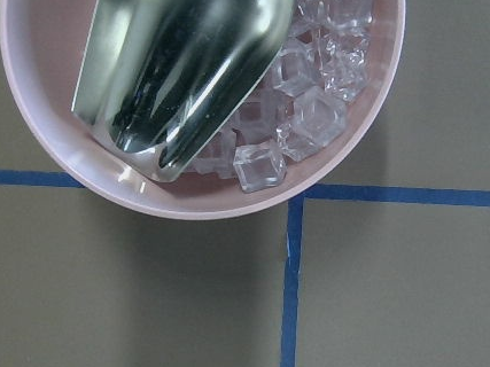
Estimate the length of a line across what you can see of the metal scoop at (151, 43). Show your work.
Physical span: about 9.3 cm
Edge pixels: (91, 28), (264, 72)
Span in the image = sqrt((264 - 91)^2 + (72 - 28)^2) = 179 px
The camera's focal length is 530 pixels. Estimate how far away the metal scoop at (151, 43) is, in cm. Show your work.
Depth = focal length * physical span / span in the image = 530 * 9.3 / 179 = 27.5 cm
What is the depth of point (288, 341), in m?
0.352
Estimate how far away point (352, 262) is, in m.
0.349
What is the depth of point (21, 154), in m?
0.365
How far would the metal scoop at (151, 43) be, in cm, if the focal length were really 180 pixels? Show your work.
Depth = focal length * physical span / span in the image = 180 * 9.3 / 179 = 9.4 cm
